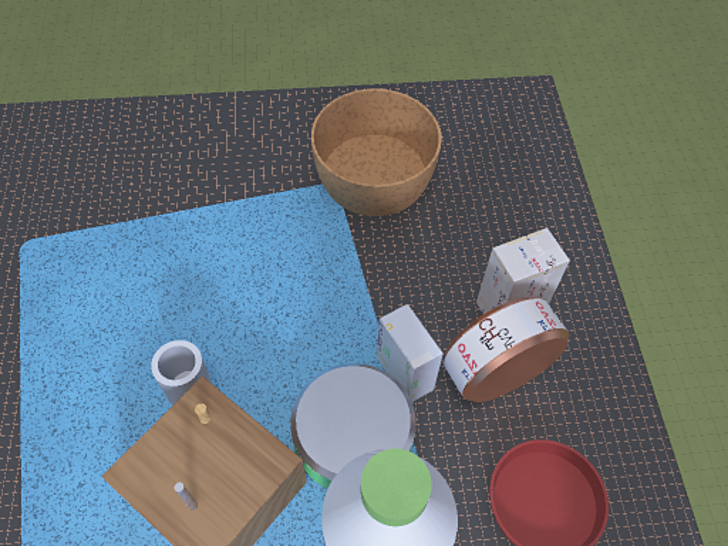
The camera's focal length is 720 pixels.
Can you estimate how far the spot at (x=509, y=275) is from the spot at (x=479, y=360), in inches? 3
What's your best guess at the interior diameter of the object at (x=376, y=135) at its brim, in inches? 4
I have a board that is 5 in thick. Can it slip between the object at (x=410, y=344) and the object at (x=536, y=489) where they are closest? No
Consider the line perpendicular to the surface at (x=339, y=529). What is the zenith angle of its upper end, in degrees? 62
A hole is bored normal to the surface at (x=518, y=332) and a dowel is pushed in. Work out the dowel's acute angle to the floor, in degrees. 85
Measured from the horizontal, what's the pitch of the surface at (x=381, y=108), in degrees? 84
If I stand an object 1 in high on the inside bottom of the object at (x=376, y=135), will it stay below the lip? Yes
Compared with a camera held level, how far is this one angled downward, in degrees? 58
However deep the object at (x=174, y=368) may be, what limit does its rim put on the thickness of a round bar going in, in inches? 1
